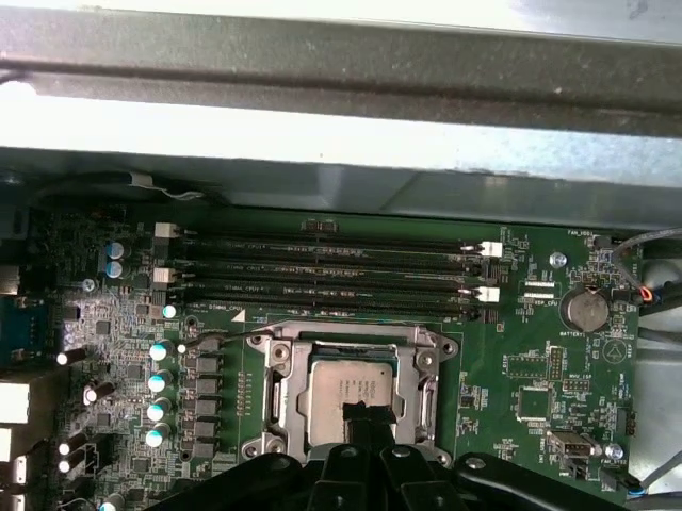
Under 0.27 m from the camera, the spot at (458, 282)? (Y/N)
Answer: Y.
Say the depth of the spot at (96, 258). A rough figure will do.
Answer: 0.20 m.
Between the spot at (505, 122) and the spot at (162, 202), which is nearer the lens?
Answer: The spot at (505, 122).
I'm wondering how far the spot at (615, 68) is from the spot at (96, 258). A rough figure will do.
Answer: 0.22 m.
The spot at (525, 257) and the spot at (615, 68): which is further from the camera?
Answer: The spot at (525, 257).
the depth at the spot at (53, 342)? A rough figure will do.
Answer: 0.20 m.
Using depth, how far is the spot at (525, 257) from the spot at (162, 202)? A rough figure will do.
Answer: 0.18 m.
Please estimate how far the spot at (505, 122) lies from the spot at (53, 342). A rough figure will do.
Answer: 0.23 m.
